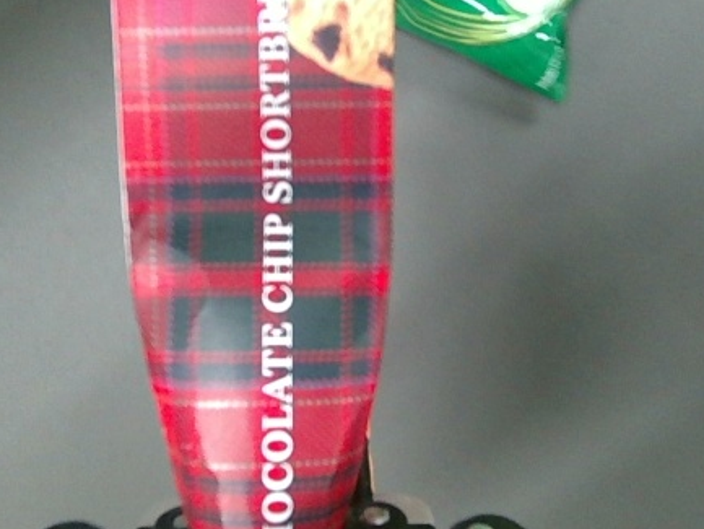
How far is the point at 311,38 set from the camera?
0.089 metres

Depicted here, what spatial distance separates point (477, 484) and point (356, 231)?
1.335ft

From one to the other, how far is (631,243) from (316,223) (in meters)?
0.383

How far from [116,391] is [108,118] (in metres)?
0.193

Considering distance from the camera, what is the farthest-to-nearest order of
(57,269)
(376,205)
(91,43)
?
(57,269) > (91,43) > (376,205)

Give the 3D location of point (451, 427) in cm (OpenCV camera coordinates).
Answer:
(7.0, 11.5, 44.9)

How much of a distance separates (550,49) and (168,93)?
0.332 metres

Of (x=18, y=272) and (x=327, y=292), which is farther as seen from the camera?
(x=18, y=272)

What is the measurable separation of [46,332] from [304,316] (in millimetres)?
411

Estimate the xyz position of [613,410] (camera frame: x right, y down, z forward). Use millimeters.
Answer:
(183, 102, 445)

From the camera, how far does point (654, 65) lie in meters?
0.405

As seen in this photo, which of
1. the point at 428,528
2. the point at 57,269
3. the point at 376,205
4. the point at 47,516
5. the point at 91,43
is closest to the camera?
the point at 376,205

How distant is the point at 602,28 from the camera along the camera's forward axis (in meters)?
0.402

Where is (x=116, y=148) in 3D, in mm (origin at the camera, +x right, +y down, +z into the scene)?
(-160, -78, 422)

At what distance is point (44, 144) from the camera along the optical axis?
1.384 feet

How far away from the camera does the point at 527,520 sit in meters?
0.460

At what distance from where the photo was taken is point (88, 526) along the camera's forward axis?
0.114 metres

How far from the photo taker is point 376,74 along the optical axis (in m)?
0.091

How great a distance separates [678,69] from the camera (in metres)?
0.405

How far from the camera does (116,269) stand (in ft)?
1.429

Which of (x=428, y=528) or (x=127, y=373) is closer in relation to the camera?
(x=428, y=528)

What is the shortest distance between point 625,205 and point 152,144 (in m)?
0.392

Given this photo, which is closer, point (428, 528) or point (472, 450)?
point (428, 528)
